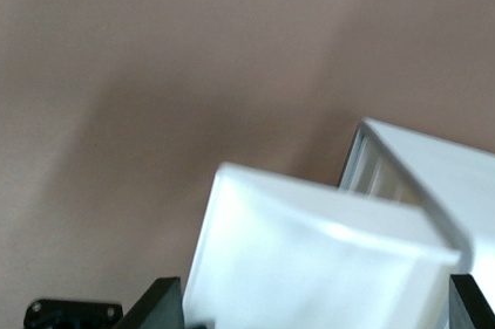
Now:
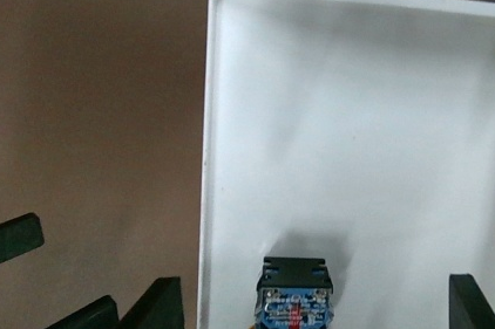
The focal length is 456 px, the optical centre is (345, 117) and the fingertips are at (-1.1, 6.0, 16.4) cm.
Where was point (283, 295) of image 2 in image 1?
out of view
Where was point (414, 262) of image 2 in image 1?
out of view
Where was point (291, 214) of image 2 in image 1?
[246, 324]
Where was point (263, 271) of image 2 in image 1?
out of view
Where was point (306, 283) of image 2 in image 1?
out of view
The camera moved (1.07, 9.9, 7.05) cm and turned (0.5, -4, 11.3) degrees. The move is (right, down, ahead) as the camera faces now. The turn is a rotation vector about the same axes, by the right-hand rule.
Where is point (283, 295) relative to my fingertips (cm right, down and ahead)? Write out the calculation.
Same point in image 1: out of view, so can't triangulate
Depth by eye: about 21.0 cm
Right of the camera = (x - centre x) * depth / focal length = (283 - 345) * 21.0 / 456 = -2.9 cm
Down from the camera = (y - centre y) * depth / focal length = (295 - 117) * 21.0 / 456 = 8.2 cm
From the fingertips = (right, down, depth) - fingertips = (-2.9, 8.2, 21.0) - (-1.1, 6.0, 16.4) = (-1.8, 2.2, 4.6) cm
Between the fingers? no
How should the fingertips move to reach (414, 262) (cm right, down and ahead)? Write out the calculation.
Same point in image 1: out of view, so can't triangulate
Depth by eye: about 24.6 cm
Right of the camera = (x - centre x) * depth / focal length = (414 - 345) * 24.6 / 456 = 3.7 cm
Down from the camera = (y - centre y) * depth / focal length = (262 - 117) * 24.6 / 456 = 7.8 cm
From the fingertips = (right, down, depth) - fingertips = (3.7, 7.8, 24.6) - (-1.1, 6.0, 16.4) = (4.8, 1.8, 8.2) cm
Between the fingers? no
